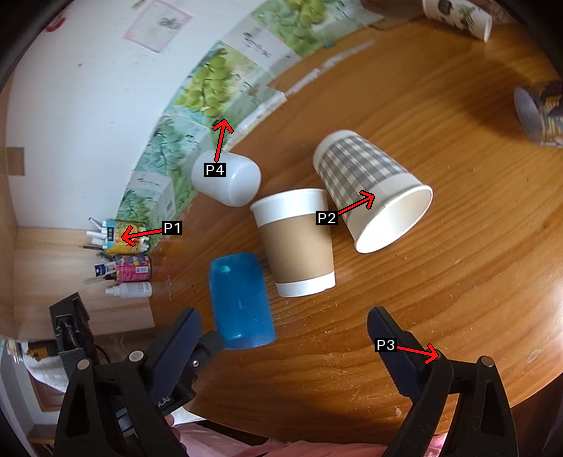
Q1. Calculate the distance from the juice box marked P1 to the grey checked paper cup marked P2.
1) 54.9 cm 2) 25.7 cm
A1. 1

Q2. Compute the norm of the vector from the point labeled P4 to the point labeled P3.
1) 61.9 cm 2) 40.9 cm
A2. 2

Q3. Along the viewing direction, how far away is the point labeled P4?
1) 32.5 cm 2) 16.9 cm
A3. 1

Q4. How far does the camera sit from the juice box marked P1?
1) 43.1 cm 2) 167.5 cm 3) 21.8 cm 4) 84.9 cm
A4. 1

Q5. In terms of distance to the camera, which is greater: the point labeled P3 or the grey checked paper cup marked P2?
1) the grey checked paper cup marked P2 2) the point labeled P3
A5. 1

